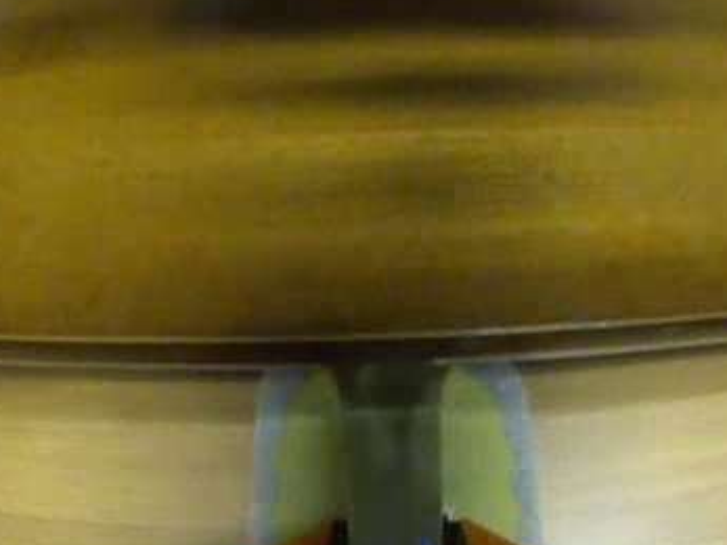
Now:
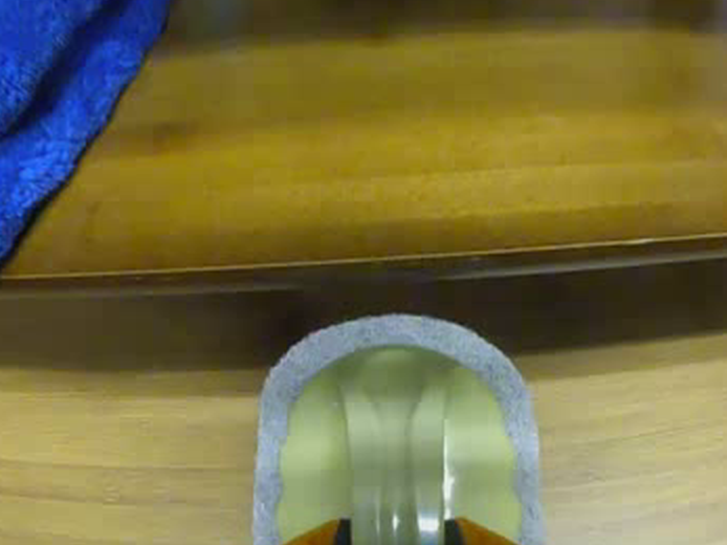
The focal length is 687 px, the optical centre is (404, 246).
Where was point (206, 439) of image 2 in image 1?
[141, 482]
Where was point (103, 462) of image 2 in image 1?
[12, 510]
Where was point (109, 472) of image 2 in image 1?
[21, 525]
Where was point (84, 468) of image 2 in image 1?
out of view
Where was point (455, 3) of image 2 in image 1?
out of view
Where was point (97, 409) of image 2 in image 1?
out of view
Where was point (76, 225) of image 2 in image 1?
out of view
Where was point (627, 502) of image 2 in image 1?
out of view
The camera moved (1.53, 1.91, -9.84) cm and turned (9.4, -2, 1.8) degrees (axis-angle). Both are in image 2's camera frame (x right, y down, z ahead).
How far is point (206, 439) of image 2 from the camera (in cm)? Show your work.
Match in image 1: (141, 482)
Lens distortion: too large to triangulate
Depth by eye ≈ 26.2 cm
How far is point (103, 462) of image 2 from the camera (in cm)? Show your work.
Match in image 1: (12, 510)
Lens distortion: too large to triangulate
Depth by eye ≈ 25.4 cm
